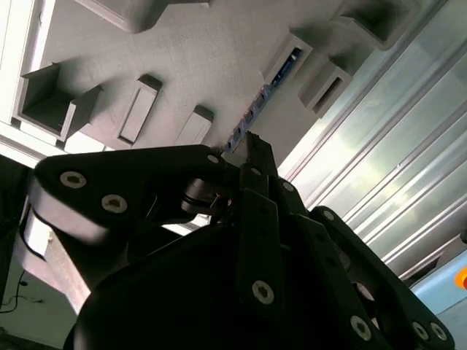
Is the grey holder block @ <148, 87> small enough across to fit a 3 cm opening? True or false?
True
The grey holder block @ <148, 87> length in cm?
5.9 cm
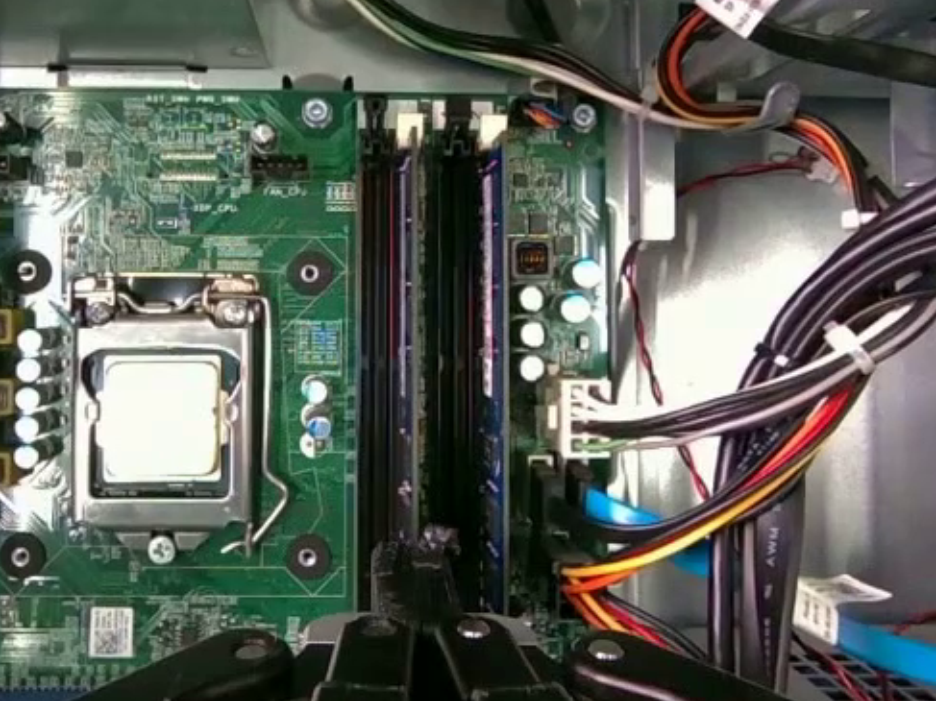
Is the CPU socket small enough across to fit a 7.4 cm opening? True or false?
True
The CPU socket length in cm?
6.7 cm
